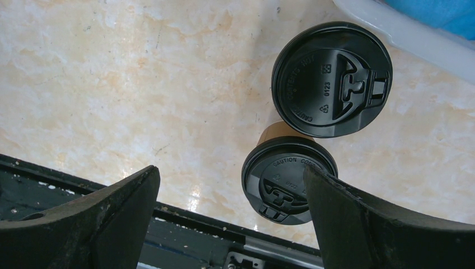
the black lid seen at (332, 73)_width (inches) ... 3
